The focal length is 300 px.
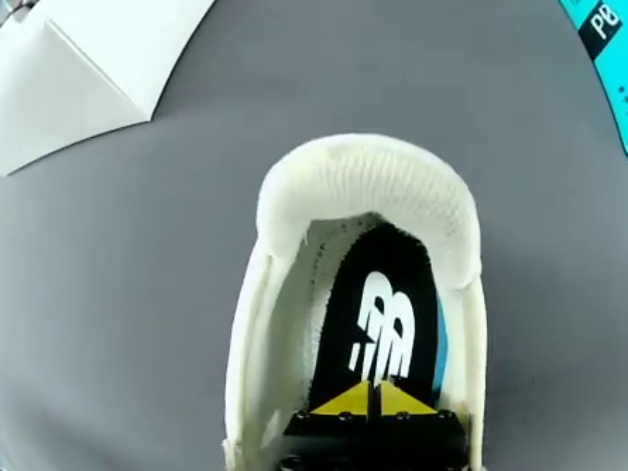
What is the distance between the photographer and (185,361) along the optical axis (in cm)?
16.2

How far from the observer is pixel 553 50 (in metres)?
0.178

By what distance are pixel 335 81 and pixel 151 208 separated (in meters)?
0.152

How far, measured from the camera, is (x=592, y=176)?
5.86 inches

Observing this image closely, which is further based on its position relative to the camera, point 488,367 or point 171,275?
point 171,275

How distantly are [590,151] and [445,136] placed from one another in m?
0.134

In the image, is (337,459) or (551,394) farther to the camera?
(551,394)

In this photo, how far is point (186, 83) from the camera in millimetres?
207

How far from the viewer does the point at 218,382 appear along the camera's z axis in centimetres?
15.7

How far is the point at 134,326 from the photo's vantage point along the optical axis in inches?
6.79

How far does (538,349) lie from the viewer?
133 mm

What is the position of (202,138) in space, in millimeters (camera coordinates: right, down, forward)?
(-80, -69, 192)

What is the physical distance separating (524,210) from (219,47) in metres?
0.270

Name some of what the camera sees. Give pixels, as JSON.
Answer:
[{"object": "black insole", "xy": [377, 315]}]

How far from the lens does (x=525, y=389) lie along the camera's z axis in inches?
5.07

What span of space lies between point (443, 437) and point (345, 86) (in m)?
0.202

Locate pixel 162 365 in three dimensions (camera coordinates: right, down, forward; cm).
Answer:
(-10.4, 8.0, 16.4)

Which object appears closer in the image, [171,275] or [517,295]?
[517,295]
